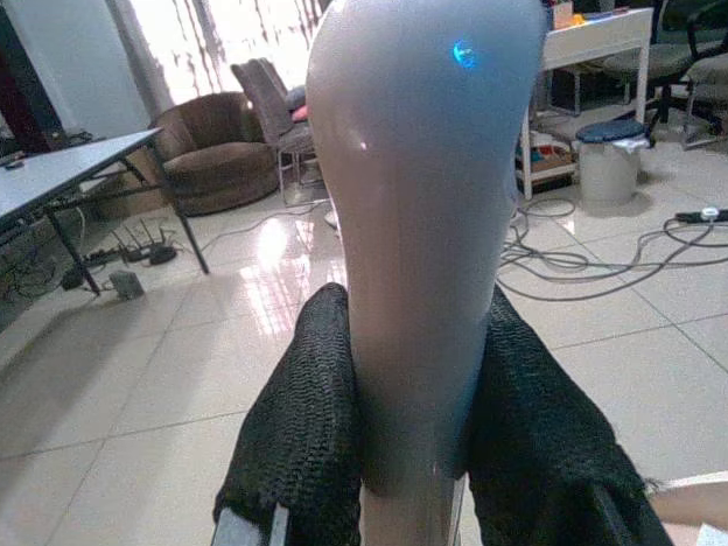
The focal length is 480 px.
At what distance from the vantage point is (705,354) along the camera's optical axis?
107.3cm

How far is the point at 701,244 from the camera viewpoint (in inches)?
56.02

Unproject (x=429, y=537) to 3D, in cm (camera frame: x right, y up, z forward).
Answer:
(1.2, -4.9, 8.8)

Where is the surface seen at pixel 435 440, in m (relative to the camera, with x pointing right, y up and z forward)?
(0.011, -0.025, 0.070)

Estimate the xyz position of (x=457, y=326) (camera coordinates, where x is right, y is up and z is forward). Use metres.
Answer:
(0.012, -0.007, 0.061)

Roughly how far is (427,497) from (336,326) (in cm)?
3.4

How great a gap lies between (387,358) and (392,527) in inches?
1.51

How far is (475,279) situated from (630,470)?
3.3cm

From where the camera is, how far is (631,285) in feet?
4.368

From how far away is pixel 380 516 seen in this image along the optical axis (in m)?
0.081

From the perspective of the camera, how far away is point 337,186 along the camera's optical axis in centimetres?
6.1

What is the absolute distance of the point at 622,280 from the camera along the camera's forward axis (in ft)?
4.448

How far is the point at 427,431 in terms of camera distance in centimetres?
6.9

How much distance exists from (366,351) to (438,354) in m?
0.010

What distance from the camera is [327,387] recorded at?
64 millimetres

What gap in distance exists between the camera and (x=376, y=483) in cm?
7.6

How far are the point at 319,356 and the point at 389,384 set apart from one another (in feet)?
0.035
